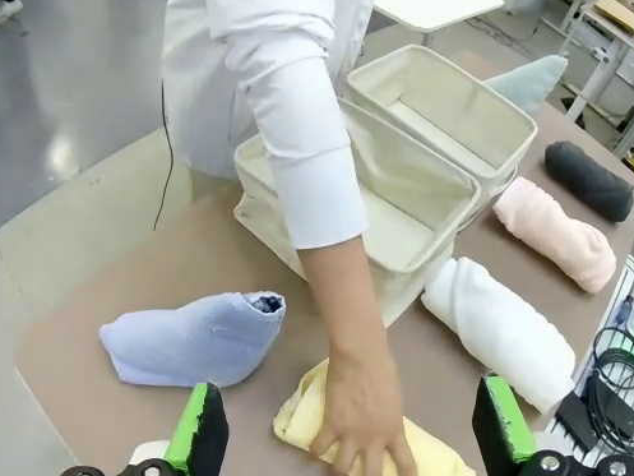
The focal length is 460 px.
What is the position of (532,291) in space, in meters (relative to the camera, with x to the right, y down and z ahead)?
(0.345, 0.083, 0.680)

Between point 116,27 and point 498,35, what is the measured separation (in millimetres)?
2955

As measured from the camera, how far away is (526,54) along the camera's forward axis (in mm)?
3362

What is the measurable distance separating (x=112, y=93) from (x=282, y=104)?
6.813ft

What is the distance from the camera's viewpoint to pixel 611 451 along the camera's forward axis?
26.48 inches

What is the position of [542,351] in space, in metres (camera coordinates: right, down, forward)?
(0.289, 0.143, 0.530)

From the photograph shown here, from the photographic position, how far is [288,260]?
24.94 inches

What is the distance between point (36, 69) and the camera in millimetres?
2190

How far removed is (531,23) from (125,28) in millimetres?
3548

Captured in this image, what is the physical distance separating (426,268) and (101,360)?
0.434m

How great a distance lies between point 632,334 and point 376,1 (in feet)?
3.607

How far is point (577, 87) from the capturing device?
3.198 metres

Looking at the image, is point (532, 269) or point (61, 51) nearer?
point (532, 269)

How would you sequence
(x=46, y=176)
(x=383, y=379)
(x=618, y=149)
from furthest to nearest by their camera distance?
(x=618, y=149)
(x=46, y=176)
(x=383, y=379)

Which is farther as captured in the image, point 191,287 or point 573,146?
point 573,146

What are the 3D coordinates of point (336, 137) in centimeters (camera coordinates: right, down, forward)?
(1.8, -9.6, 43.2)

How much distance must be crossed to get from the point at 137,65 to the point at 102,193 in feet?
3.009

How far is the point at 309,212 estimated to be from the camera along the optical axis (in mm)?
428

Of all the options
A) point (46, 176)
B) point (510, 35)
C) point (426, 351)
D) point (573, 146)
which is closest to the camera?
point (426, 351)

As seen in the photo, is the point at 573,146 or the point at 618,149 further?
the point at 618,149

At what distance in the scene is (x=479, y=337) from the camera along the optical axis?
1.832 ft

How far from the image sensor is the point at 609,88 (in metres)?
3.190

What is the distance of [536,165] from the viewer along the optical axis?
86.5 cm
